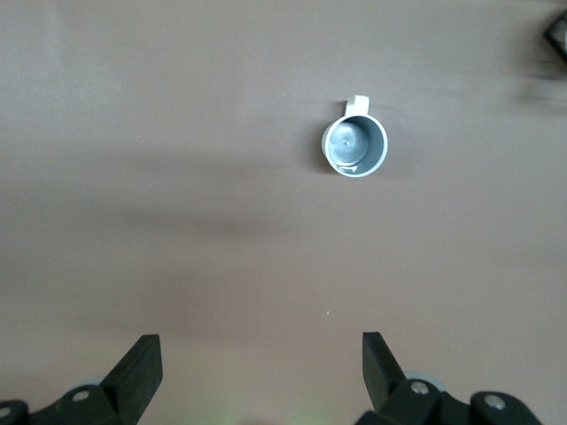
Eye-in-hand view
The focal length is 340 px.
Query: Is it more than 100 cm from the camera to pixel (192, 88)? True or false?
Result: false
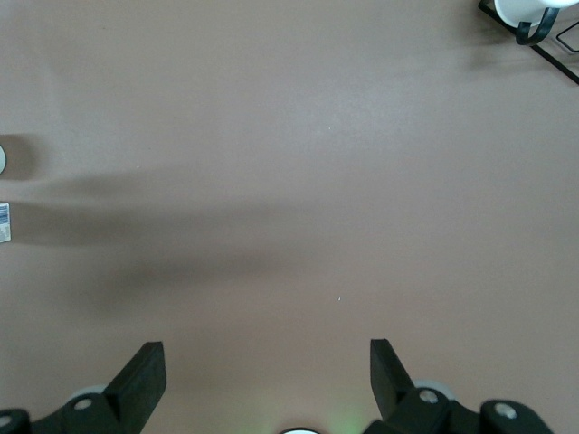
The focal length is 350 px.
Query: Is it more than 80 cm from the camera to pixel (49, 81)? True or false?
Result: false
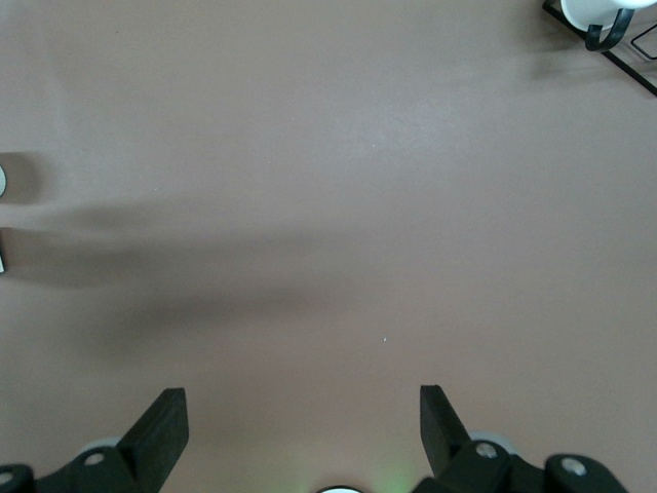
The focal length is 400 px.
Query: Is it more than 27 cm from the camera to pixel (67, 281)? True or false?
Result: true
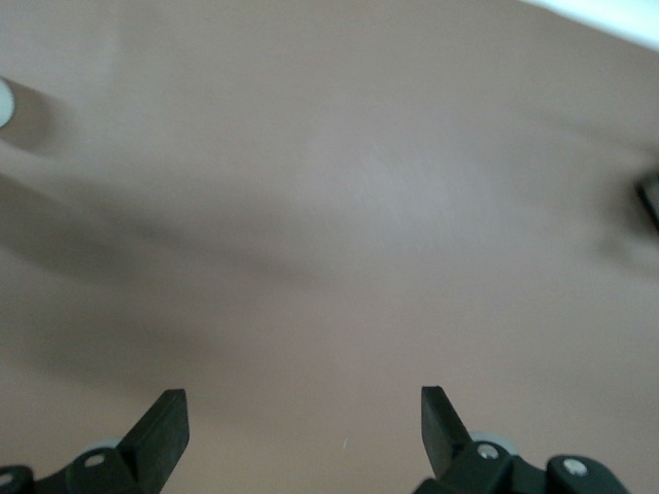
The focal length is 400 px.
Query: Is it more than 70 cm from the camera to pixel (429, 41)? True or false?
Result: false
